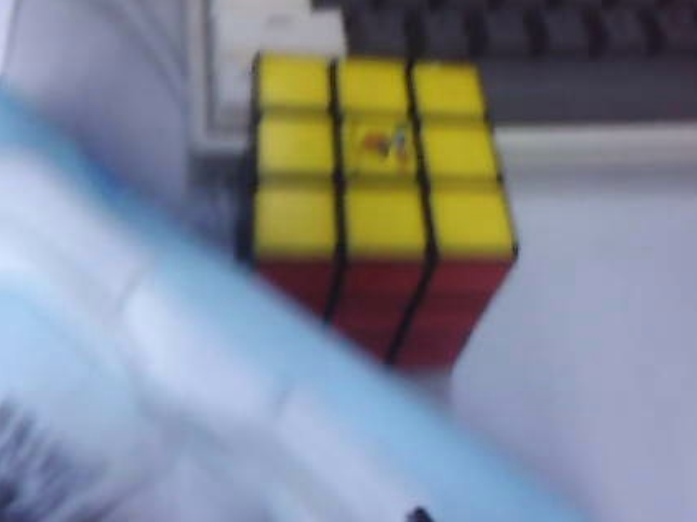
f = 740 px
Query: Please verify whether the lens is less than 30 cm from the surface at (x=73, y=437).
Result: yes
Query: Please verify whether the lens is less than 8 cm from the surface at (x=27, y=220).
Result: no
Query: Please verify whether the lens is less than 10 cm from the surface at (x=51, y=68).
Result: no
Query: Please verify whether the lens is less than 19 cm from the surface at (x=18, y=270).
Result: yes
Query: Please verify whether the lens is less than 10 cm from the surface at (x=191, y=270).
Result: no
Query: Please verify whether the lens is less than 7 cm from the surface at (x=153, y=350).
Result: no
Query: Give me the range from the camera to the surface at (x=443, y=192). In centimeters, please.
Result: 16.3 cm
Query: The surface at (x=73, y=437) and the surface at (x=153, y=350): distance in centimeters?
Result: 1.8 cm
